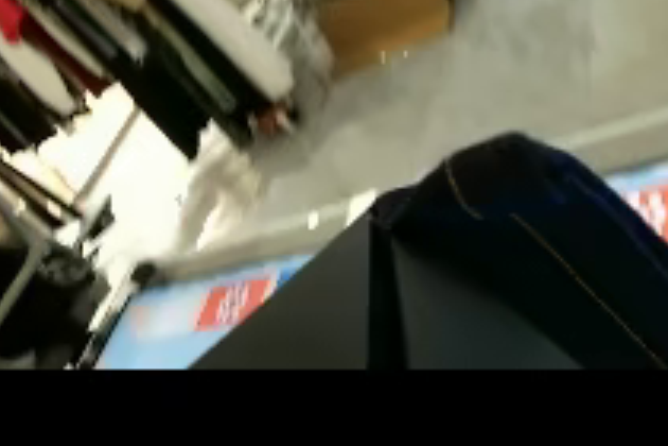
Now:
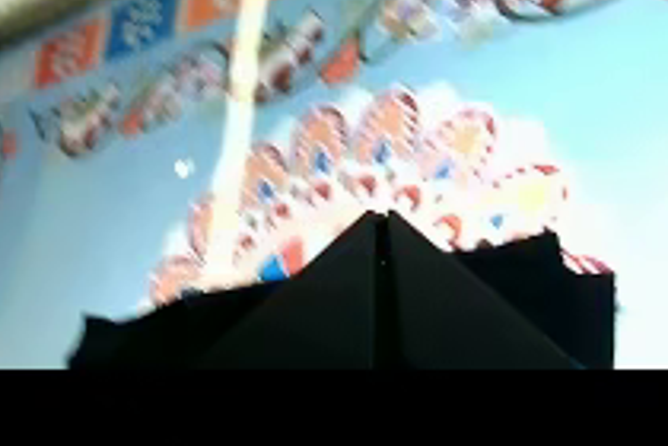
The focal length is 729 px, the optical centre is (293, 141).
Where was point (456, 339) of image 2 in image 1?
on the gripper
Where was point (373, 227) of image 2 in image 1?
on the gripper
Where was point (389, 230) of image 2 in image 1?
on the gripper
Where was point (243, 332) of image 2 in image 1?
on the gripper
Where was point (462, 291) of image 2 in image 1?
on the gripper
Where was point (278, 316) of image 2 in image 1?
on the gripper
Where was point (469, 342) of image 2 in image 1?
on the gripper
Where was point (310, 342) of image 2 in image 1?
on the gripper
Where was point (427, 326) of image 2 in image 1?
on the gripper
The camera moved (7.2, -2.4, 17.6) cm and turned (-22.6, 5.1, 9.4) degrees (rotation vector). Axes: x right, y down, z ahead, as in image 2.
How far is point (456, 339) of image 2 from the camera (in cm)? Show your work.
Match in image 1: it moves with the camera, so can't triangulate
Estimated depth ≈ 10.6 cm
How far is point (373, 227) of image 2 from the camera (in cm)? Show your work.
Match in image 1: it moves with the camera, so can't triangulate
Estimated depth ≈ 15.3 cm
